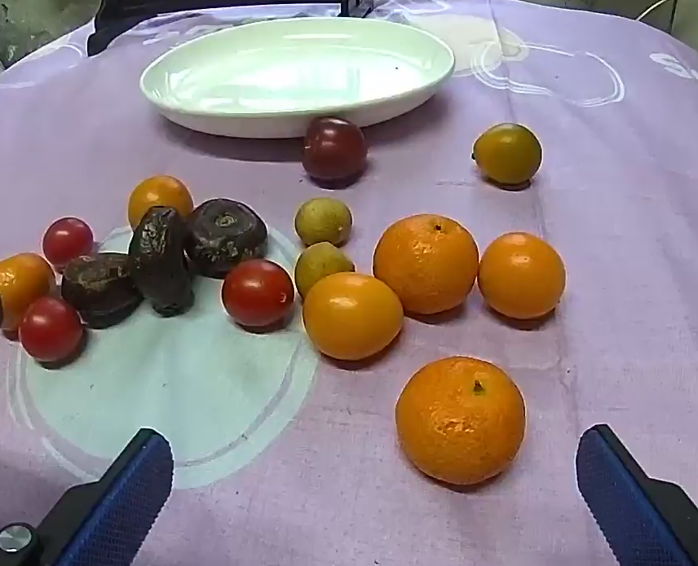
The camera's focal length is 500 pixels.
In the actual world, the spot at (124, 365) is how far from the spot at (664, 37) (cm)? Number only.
71.1
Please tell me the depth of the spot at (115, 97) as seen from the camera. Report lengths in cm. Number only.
41.8
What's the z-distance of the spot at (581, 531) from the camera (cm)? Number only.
14.3
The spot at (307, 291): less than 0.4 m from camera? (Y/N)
Y.
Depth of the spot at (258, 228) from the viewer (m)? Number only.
0.247
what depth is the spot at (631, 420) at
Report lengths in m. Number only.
0.172
